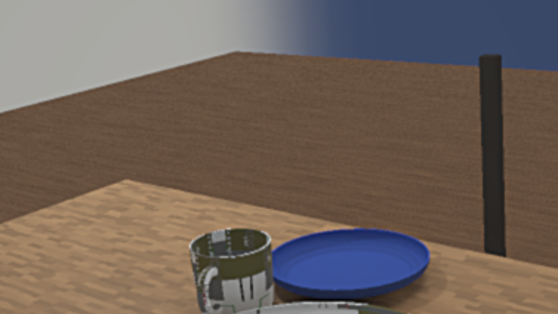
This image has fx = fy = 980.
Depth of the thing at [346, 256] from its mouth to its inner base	0.7 in
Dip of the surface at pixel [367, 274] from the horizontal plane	0°
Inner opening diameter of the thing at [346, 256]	6.2 in
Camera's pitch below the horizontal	16°
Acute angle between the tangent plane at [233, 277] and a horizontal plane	88°
